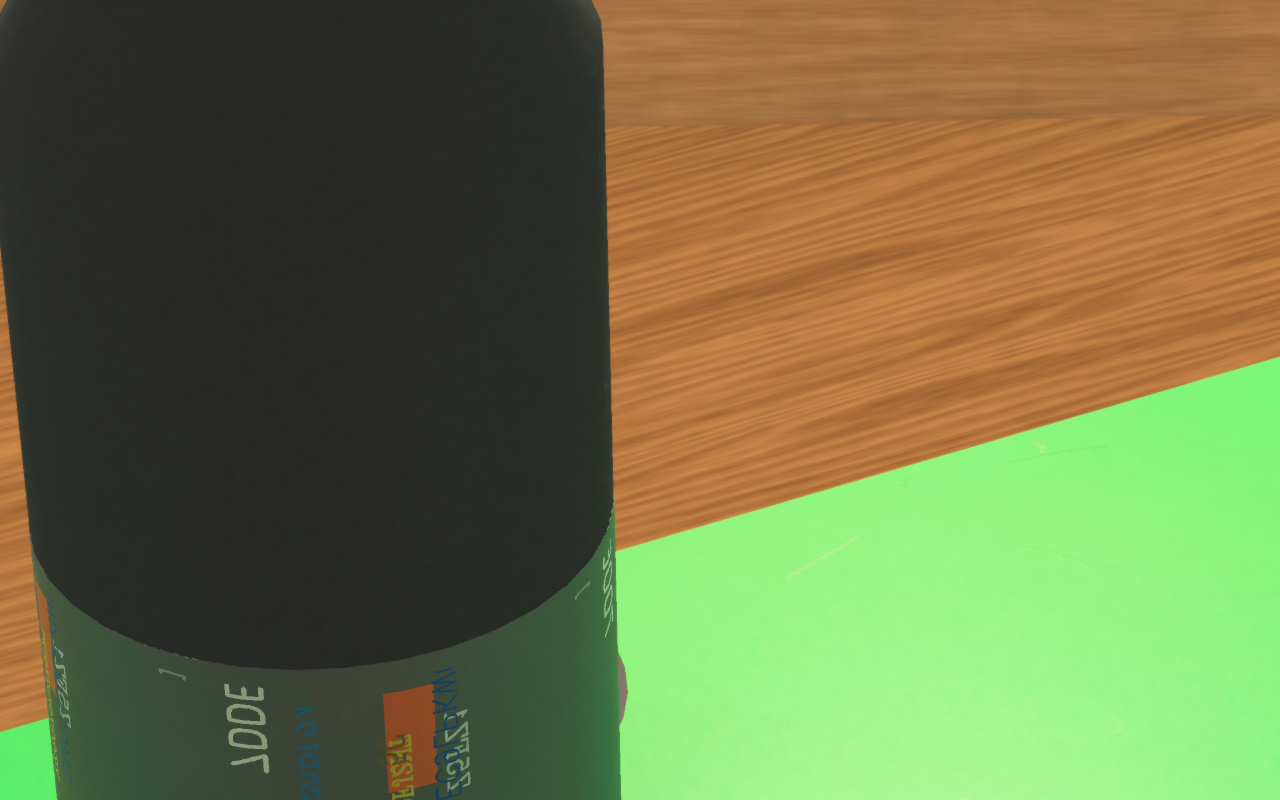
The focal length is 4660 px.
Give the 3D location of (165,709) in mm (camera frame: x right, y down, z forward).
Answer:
(-69, 45, 676)

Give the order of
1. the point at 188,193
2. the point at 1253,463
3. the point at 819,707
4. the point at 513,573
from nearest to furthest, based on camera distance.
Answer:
the point at 188,193
the point at 513,573
the point at 819,707
the point at 1253,463

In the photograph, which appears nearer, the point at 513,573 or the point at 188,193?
the point at 188,193

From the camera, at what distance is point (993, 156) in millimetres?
2933

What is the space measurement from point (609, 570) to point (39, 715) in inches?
70.03

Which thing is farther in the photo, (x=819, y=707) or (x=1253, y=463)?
(x=1253, y=463)

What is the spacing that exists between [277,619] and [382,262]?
60 mm

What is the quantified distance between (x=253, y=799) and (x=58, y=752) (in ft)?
0.144

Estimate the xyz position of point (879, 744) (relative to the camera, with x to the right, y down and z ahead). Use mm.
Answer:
(47, 67, 907)

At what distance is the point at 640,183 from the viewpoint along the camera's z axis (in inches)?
114.61

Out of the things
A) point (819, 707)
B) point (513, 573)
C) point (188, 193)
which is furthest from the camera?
point (819, 707)

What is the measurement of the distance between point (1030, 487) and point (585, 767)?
0.296 metres

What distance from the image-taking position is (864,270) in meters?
2.817

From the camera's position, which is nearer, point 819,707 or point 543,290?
point 543,290

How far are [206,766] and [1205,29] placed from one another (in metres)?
2.318

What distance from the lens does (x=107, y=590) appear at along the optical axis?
0.671m

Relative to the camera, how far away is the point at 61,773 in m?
0.710

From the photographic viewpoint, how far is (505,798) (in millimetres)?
690

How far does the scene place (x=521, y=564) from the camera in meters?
0.671

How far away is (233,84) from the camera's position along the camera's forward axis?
623 mm

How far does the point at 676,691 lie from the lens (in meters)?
0.923

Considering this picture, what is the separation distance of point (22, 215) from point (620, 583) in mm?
324

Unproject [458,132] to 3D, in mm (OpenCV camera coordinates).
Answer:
(-25, -36, 630)
